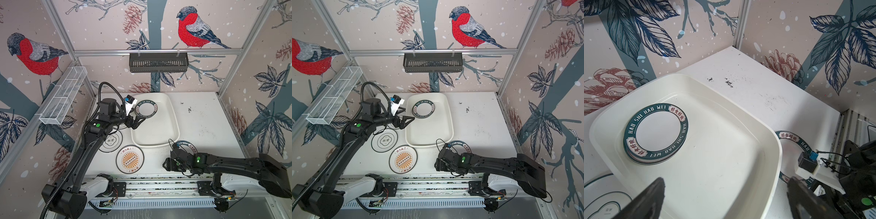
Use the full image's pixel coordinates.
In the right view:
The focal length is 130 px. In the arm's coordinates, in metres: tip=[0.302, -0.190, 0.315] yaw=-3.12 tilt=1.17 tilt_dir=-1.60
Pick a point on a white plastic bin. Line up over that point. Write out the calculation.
White plastic bin: at (722, 156)
Where the gripper would land: (709, 213)
Gap right in the image: about 0.029 m
Gap up in the image: about 0.135 m
Image right, in the arm's axes = (cos(yaw), sin(yaw)) = (cos(-3.12), sin(-3.12)) = (-1.000, -0.022)
Image up, in the arm's axes = (-sin(yaw), cos(yaw)) = (0.022, -1.000)
Move = gap right * image right + gap up * image up = 0.029 * (-1.000, -0.022) + 0.135 * (0.022, -1.000) = (-0.026, -0.136) m
Target = tip + move = (0.302, -0.190) + (-0.026, -0.136) = (0.276, -0.326) m
Length of the move = sqrt((-0.026)^2 + (-0.136)^2) = 0.138 m
Lined up before moving (within 0.02 m)? 0.138 >= 0.02, so no
